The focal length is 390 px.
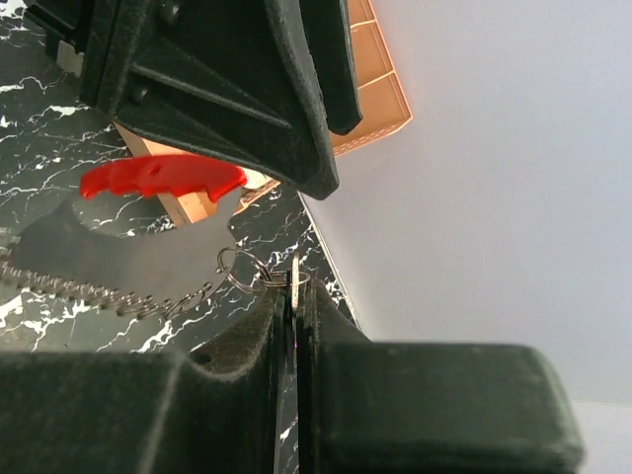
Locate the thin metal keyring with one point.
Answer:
(266,277)

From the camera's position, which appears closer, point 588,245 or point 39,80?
point 39,80

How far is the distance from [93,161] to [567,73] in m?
0.657

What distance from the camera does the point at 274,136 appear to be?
129 mm

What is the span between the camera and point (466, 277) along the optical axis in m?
0.738

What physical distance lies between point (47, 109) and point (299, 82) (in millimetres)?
504

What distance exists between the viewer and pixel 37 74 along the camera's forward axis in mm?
471

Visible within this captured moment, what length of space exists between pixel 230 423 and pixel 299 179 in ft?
0.352

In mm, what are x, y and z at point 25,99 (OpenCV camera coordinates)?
(-347, -168, 457)

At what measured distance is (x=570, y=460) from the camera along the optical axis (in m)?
0.030

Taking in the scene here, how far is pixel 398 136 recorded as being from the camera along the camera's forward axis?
693mm

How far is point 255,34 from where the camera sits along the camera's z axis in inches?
4.07

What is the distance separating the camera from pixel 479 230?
69.0cm

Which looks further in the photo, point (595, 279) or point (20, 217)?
point (595, 279)

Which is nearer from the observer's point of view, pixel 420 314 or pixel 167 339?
pixel 167 339

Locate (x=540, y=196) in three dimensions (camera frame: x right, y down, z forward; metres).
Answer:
(0.357, -0.071, 0.615)

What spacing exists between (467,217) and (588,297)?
232 millimetres

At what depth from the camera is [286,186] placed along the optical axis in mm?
786
